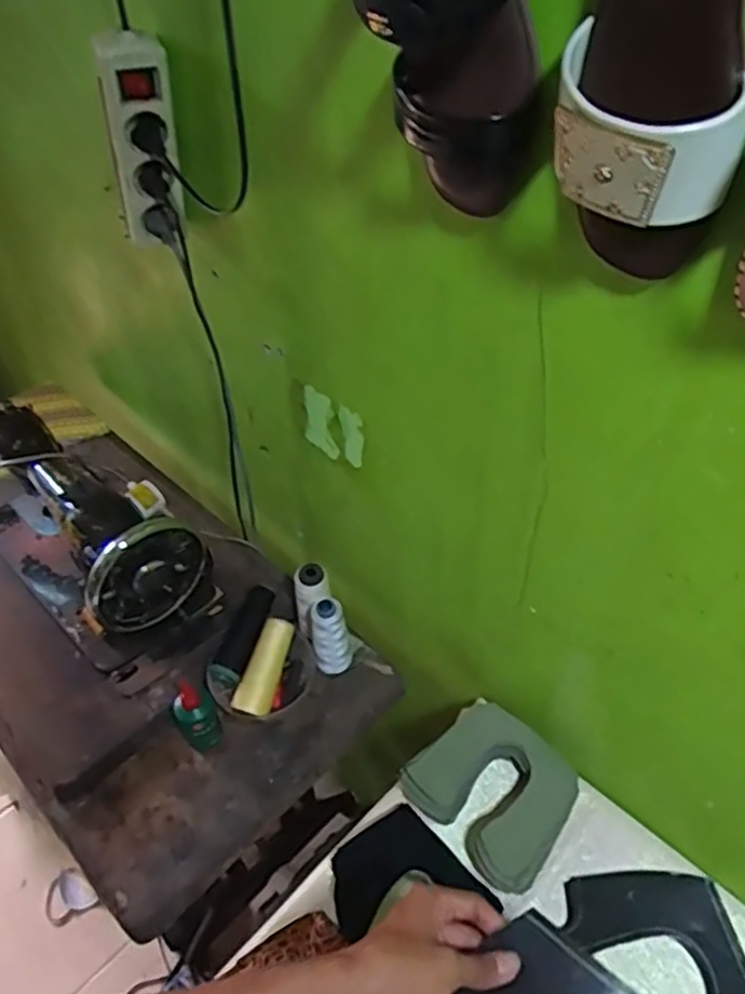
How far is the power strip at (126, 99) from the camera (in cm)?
66.8
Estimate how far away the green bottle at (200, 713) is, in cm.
80.0
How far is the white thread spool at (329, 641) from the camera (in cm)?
85.4
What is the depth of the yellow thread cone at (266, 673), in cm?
82.2
